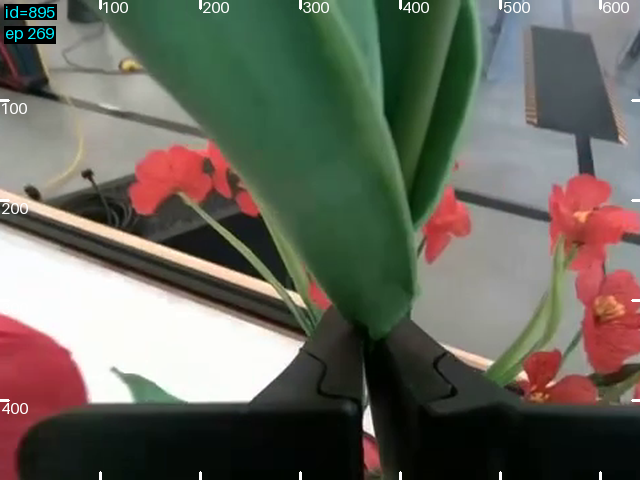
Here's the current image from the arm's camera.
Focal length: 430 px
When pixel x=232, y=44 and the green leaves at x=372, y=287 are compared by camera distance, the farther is the green leaves at x=372, y=287.
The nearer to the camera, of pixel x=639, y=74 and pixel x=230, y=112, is pixel x=230, y=112.
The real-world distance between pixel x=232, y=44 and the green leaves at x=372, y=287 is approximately 53 millimetres.
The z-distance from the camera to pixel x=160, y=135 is 2037 millimetres.
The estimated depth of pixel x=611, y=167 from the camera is 2108 millimetres.
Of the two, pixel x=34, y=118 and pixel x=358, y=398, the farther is pixel x=34, y=118.
